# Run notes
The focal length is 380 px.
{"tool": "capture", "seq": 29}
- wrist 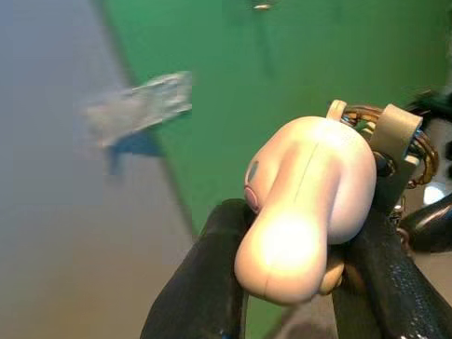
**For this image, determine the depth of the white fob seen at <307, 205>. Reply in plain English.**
6.7 cm.

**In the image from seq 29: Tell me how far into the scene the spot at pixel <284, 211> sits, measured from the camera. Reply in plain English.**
6.7 cm.

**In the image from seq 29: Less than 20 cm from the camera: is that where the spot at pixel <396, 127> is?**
yes

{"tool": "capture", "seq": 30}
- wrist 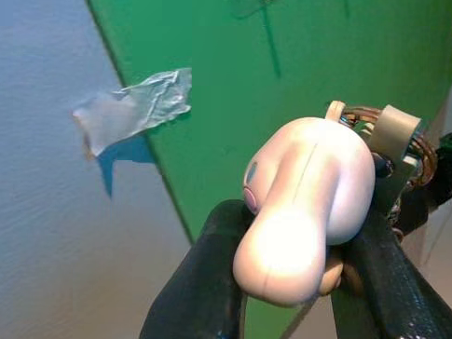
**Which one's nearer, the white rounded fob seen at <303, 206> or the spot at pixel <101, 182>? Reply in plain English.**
It's the white rounded fob seen at <303, 206>.

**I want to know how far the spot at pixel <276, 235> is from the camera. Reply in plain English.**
The spot at pixel <276, 235> sits about 6.5 cm away.

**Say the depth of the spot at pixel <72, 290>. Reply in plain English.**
The depth is 20.9 cm.

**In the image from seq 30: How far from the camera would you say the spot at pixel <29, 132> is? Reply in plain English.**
I'd estimate 17.3 cm.

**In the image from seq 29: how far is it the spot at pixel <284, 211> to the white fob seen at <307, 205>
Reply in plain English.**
Looks like 0.4 cm.

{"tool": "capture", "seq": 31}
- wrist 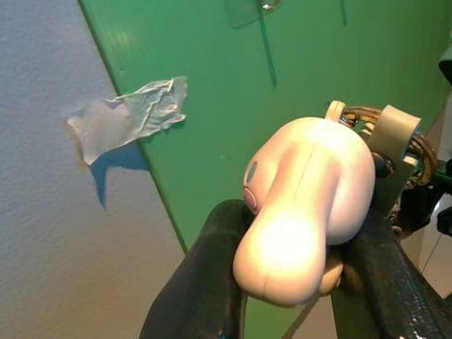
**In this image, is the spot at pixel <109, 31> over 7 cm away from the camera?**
yes

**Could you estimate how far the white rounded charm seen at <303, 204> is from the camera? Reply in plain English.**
About 6.7 cm from the camera.

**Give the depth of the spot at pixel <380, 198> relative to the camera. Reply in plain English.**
It's 9.4 cm away.

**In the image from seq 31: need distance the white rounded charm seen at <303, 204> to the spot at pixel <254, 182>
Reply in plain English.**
About 1.5 cm, straight-line.

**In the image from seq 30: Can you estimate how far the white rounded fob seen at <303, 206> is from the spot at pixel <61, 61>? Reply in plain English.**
14.7 cm or so.

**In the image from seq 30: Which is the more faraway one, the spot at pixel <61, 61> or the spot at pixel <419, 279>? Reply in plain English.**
The spot at pixel <61, 61>, I'd say.

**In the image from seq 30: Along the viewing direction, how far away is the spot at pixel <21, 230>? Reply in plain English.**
Looks like 18.2 cm.

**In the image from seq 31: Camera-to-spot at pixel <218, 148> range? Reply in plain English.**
Approximately 24.8 cm.

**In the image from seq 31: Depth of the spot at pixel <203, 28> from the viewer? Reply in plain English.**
21.4 cm from the camera.

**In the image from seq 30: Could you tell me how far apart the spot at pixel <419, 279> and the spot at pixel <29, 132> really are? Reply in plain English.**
I'd say 16.5 cm.

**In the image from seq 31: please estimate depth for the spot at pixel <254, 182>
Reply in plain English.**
It's 8.0 cm away.

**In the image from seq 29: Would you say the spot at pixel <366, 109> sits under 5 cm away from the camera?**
no

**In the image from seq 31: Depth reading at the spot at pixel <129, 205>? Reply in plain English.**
It's about 22.0 cm away.

